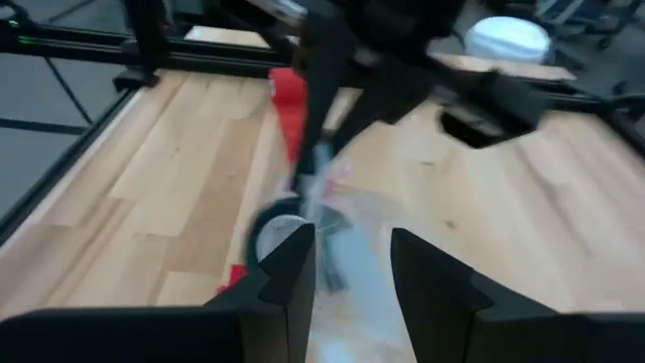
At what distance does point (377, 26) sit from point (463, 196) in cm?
27.1

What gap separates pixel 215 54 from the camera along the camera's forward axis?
1.714ft

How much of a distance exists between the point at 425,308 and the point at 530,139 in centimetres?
48.8

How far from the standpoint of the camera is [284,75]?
44.3 centimetres

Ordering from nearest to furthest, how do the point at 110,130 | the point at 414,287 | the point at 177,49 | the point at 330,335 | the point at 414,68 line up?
1. the point at 414,287
2. the point at 414,68
3. the point at 330,335
4. the point at 110,130
5. the point at 177,49

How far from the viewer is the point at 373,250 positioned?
30.4 centimetres

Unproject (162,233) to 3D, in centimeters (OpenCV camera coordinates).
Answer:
(-14.7, 4.6, 29.3)

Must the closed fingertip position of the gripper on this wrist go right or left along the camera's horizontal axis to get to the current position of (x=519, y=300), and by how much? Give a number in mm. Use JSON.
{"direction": "right", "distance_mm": 27}

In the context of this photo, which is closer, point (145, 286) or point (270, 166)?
point (145, 286)

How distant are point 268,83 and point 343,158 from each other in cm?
20.0

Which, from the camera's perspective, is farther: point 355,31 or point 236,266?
point 236,266

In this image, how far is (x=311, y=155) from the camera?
0.507ft

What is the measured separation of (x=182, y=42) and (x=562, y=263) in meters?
0.59

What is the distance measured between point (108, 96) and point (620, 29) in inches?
155.49

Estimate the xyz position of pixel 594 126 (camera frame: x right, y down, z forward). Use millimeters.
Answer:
(431, -90, 514)

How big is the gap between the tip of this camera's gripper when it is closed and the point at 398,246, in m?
0.02

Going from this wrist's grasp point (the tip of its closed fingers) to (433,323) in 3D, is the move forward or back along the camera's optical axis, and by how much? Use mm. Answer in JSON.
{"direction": "back", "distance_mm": 36}

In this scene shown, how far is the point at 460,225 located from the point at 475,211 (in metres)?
0.03

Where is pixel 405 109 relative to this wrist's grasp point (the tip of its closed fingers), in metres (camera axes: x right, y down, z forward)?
(0.031, -0.056, 0.059)

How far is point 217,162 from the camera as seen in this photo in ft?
1.21

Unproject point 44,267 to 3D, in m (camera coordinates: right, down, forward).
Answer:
(-0.226, 0.069, 0.259)

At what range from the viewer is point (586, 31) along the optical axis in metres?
2.88

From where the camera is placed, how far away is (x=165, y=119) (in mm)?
415

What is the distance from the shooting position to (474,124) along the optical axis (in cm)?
18.0

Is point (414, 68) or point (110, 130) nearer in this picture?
point (414, 68)

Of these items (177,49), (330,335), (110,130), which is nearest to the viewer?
(330,335)

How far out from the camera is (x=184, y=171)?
35.2cm
